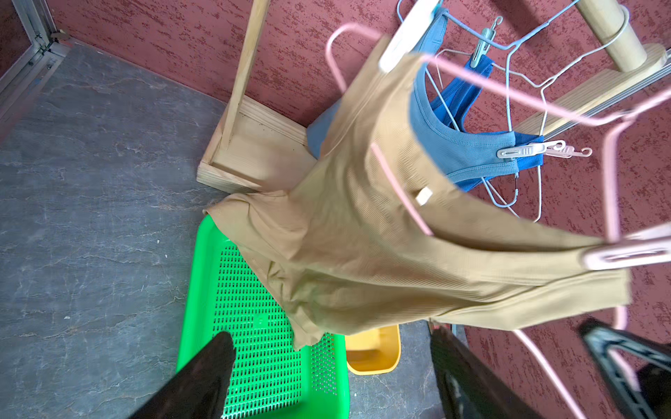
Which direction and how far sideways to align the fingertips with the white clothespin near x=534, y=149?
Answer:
right 29.2 cm
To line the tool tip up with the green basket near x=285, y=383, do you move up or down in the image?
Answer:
down
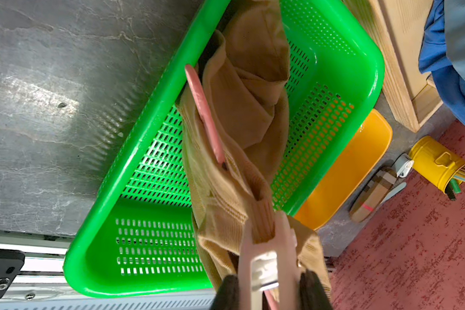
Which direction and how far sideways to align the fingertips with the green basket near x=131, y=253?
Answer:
left 16.8 cm
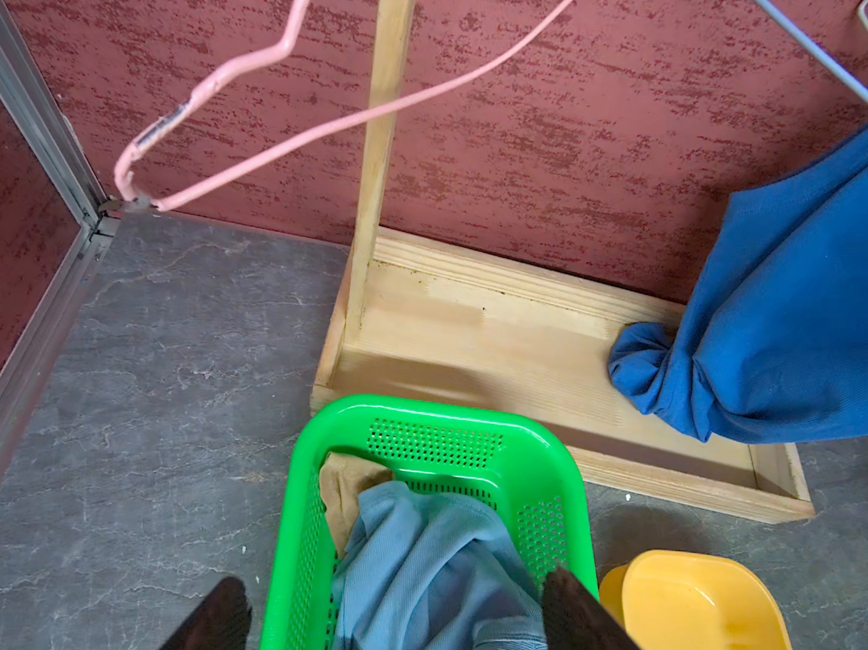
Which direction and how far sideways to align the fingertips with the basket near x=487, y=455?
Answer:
right 9.6 cm
